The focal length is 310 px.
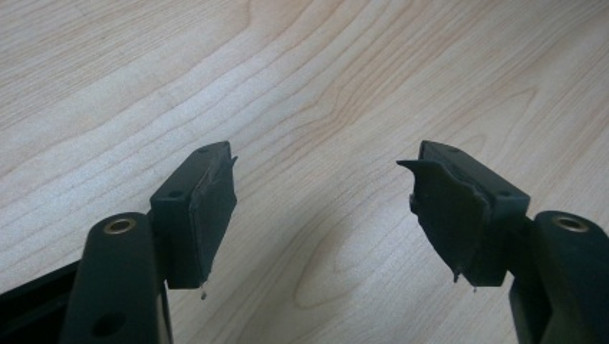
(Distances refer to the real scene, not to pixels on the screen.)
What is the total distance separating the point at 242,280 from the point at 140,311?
7.6 cm

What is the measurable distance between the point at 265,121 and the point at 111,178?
69 mm

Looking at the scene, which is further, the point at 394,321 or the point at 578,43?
the point at 578,43

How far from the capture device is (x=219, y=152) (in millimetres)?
98

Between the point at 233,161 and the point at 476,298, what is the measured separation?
12.2 cm

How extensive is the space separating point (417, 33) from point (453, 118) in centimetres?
5.3

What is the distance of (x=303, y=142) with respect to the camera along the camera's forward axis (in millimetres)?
145

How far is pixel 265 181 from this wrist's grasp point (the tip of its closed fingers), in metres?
0.04

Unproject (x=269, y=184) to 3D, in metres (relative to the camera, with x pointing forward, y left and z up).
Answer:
(0.137, 0.016, -0.005)

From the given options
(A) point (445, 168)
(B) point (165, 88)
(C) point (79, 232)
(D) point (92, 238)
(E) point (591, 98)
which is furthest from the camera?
(E) point (591, 98)

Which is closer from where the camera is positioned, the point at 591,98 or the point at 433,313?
the point at 433,313

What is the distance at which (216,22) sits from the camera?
15.6 centimetres

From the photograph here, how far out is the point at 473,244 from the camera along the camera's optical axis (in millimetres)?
78

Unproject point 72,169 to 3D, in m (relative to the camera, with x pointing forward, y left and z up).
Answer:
(0.127, 0.095, 0.001)

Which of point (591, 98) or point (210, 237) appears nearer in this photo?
point (210, 237)

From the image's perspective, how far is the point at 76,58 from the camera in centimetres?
14.0

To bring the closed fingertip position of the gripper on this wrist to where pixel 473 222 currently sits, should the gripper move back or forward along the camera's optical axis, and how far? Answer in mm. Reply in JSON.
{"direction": "back", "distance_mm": 30}

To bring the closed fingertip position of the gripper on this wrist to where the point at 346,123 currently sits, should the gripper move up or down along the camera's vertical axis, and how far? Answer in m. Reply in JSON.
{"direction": "up", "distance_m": 0.019}

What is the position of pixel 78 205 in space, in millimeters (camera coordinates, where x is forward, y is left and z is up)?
(123, 90, -13)

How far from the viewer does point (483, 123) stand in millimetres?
163

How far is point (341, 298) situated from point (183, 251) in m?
0.08

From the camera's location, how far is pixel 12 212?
0.12 meters

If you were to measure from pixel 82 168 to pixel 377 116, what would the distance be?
13.3cm

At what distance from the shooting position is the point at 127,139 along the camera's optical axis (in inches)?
5.26

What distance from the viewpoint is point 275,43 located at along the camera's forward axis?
0.518 feet

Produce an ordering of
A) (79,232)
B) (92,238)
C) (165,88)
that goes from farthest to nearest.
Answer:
(165,88) → (79,232) → (92,238)

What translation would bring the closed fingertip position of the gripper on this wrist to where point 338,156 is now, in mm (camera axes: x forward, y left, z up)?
(38, -11, 3)
